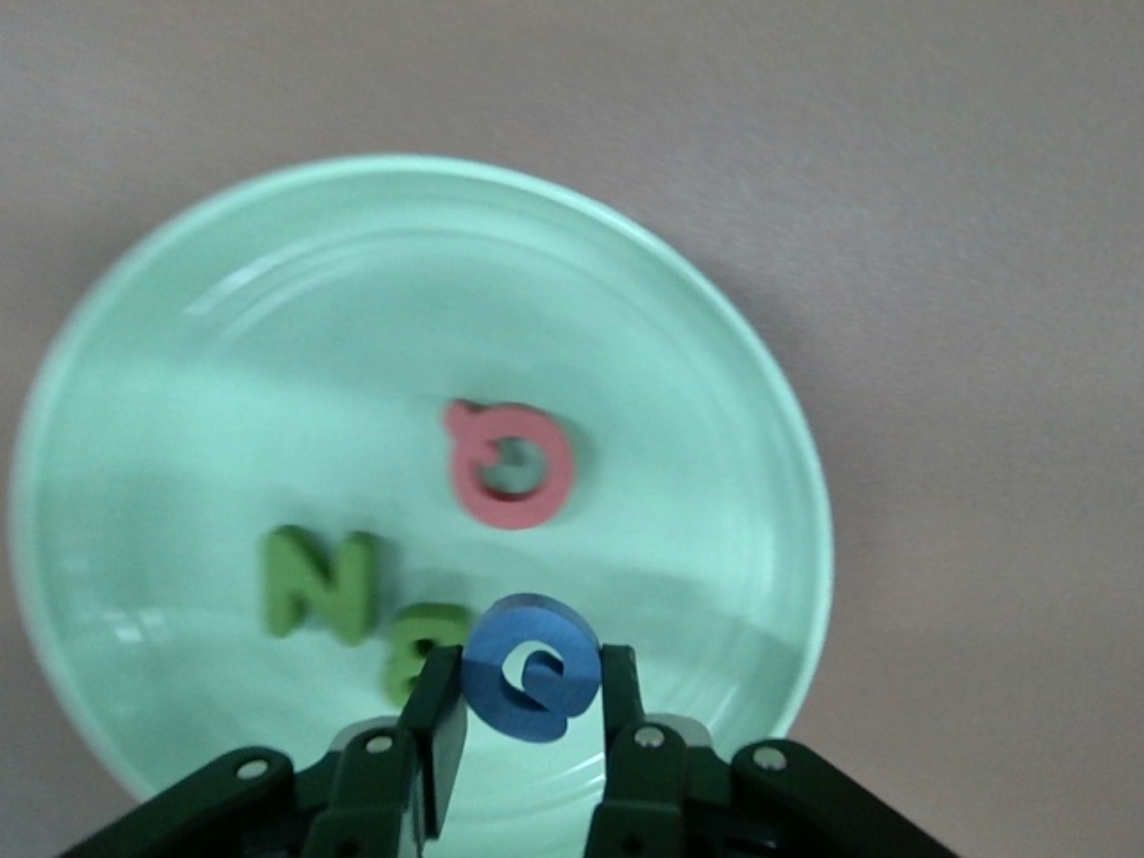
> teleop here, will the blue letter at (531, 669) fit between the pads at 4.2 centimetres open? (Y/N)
Y
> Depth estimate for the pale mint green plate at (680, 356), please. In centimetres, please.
17.1
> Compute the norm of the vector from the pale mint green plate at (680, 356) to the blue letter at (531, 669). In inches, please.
3.2
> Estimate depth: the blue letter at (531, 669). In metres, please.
0.149
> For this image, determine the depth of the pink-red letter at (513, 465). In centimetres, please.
18.3
